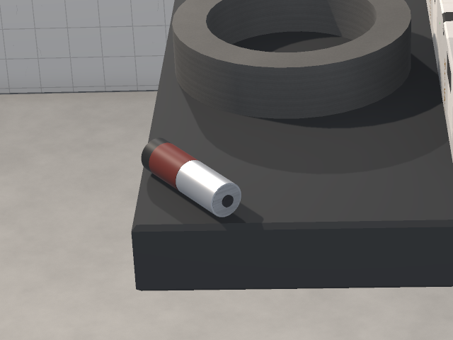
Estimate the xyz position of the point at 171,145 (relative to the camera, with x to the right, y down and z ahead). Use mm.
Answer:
(-22, -10, 729)

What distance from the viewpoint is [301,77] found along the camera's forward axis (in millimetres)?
767

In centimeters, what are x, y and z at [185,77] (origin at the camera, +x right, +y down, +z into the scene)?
(-1.8, -4.1, 80.0)

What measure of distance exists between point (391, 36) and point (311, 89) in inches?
1.81

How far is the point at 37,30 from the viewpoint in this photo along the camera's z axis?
2.71m

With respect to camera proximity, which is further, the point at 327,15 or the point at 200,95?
the point at 327,15

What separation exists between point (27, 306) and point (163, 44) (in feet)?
2.00

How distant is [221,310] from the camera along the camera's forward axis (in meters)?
2.20

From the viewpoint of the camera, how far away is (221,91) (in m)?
0.78

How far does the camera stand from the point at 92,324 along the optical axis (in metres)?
2.19

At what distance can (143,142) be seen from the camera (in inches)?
102.41

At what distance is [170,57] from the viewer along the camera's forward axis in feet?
2.74

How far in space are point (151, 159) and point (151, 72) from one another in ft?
6.59

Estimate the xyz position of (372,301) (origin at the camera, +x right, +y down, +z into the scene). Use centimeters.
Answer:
(17.7, 15.9, 220.5)

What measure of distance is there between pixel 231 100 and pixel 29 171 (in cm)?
178.1

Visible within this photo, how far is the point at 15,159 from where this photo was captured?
2.58m

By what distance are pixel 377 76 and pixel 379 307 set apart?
1431 mm

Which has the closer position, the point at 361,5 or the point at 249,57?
the point at 249,57

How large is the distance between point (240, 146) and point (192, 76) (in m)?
0.05

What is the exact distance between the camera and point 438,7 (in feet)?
2.60
